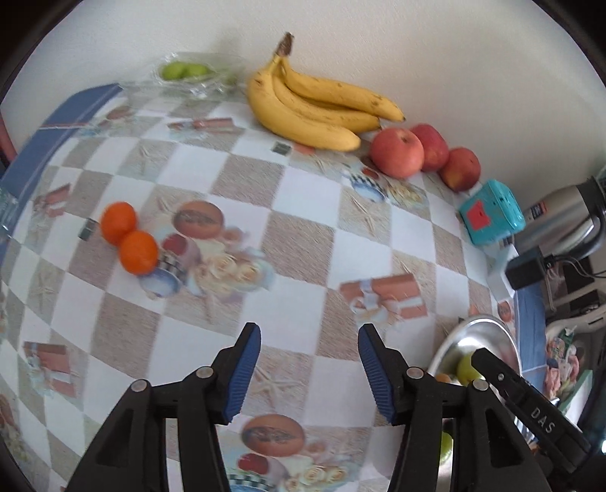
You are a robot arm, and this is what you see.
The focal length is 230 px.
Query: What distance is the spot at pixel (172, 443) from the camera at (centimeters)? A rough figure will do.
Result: Seen from the camera, the spot at pixel (172, 443) lies at a depth of 12 centimeters.
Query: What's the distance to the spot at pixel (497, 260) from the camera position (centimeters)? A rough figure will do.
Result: The spot at pixel (497, 260) lies at roughly 29 centimeters from the camera.
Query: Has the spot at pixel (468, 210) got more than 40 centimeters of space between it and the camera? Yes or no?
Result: No.
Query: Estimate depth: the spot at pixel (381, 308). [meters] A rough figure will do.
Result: Seen from the camera, the spot at pixel (381, 308) lies at a depth of 0.21 meters.
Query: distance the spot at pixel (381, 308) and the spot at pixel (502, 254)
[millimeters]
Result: distance from the spot at pixel (381, 308) to the spot at pixel (502, 254) is roughly 277 millimeters
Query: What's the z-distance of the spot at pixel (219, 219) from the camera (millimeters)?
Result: From the lens, the spot at pixel (219, 219) is about 200 millimeters away.
